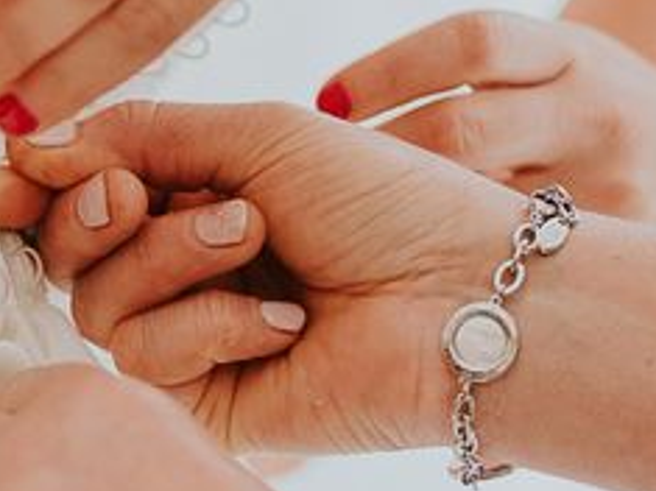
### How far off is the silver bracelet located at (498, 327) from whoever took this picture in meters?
0.578 meters.

